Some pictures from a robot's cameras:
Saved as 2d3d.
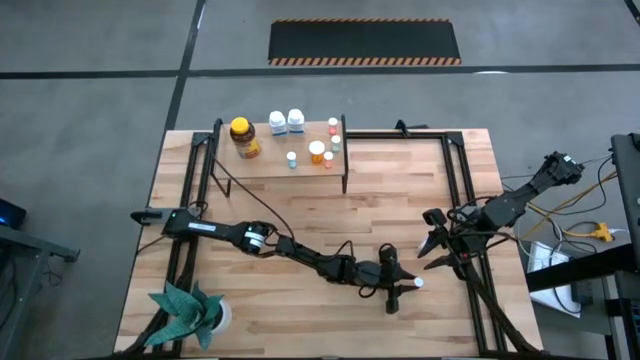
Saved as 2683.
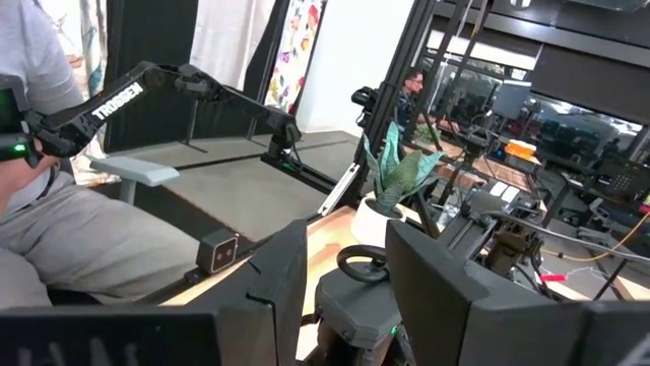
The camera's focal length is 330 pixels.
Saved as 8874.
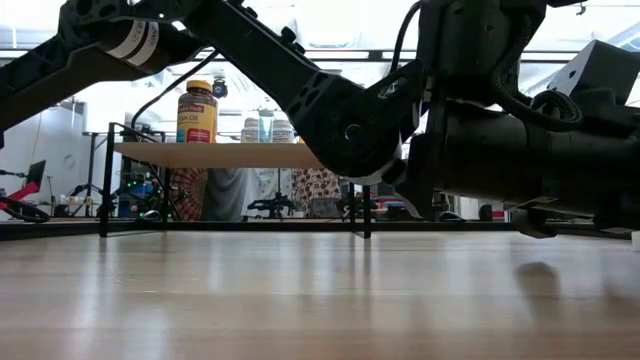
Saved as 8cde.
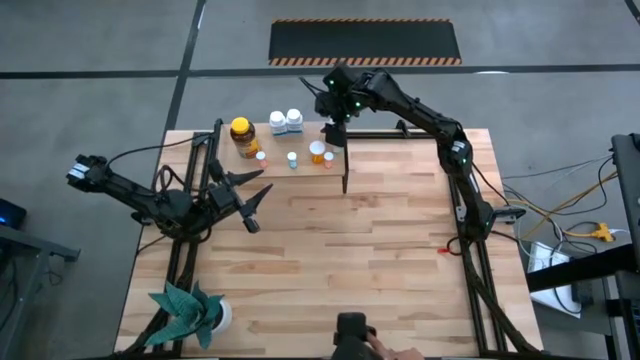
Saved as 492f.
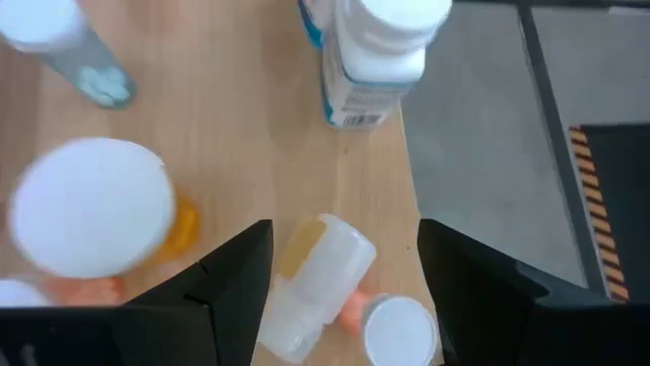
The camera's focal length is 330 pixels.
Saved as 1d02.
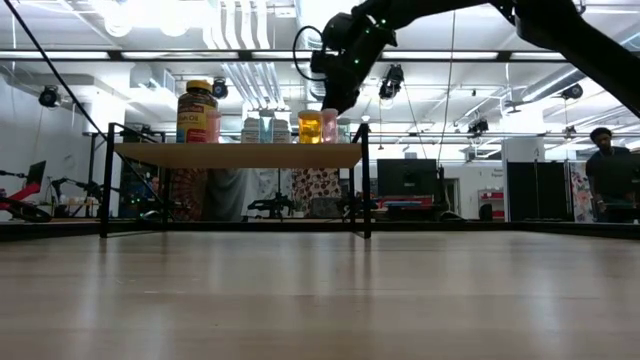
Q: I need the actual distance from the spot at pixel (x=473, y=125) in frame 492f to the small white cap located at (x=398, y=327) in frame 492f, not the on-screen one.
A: ~1.33 meters.
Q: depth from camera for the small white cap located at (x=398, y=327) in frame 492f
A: ~0.12 meters.
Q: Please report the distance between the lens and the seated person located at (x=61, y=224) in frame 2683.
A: ~0.61 meters.
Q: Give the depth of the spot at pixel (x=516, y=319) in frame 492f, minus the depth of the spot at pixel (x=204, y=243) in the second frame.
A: -0.39 meters.
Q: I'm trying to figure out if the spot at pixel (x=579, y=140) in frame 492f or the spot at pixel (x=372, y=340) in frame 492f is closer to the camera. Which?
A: The spot at pixel (x=372, y=340) in frame 492f.
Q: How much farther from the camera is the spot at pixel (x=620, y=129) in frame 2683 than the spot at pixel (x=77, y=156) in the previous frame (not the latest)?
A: 3.47 meters.
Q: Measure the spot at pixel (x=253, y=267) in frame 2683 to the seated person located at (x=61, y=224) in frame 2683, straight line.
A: ~0.71 meters.
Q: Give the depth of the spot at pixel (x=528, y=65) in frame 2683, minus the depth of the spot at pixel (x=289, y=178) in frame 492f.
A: 3.52 meters.
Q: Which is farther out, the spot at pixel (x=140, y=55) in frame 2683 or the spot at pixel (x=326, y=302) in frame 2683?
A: The spot at pixel (x=140, y=55) in frame 2683.
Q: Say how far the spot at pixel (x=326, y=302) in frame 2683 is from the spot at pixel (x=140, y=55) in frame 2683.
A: ~2.66 meters.
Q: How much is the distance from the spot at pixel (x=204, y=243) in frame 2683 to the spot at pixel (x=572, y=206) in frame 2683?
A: ~5.01 meters.
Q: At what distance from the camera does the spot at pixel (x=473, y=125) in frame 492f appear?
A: ~1.29 meters.
